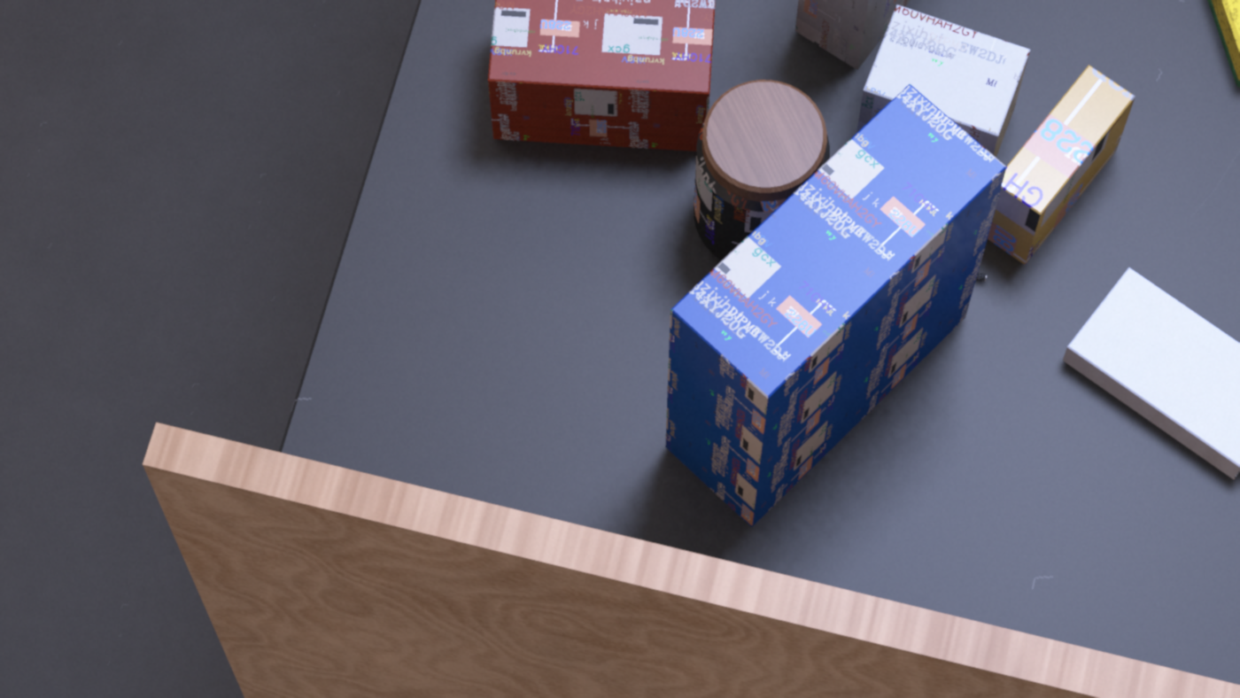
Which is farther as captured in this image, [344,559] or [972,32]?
[972,32]

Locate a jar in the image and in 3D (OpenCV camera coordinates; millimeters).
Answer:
(754, 158), at (66, -94, 1565)

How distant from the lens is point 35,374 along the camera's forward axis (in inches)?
97.79

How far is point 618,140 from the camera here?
5.488ft

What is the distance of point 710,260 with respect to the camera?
165.7 centimetres

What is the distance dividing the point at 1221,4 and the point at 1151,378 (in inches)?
8.58

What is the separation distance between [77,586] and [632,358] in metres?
0.91

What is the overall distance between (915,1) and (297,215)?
92.5cm

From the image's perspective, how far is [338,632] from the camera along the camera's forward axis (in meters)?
1.56

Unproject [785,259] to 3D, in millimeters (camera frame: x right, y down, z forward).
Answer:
(76, -41, 1450)

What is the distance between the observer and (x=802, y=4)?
1.67 m

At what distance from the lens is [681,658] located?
1446 mm

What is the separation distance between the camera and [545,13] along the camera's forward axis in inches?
64.12

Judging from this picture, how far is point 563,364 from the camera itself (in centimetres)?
163.7

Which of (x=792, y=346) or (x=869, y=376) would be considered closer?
(x=792, y=346)

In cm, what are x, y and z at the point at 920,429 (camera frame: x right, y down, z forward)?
(15.4, 4.1, 162.4)

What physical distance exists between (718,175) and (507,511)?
0.27m
